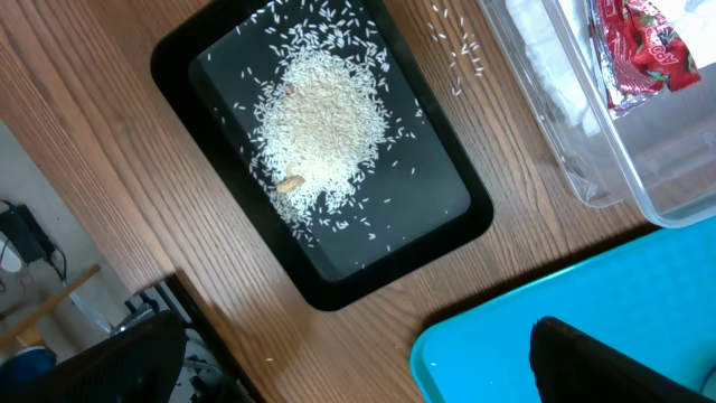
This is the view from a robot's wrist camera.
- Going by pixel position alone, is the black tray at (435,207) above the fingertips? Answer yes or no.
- Yes
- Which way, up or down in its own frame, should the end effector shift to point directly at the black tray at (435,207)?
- Down
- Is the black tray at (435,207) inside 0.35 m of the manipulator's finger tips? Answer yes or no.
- Yes
